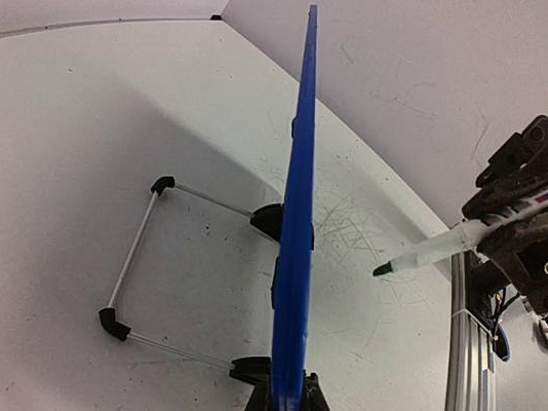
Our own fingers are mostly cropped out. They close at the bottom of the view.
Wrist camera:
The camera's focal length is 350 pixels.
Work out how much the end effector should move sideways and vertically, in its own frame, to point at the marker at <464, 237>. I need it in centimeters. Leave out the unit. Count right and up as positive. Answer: [6.3, 3.0]
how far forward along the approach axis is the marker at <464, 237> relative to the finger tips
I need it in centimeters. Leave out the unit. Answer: 3.9
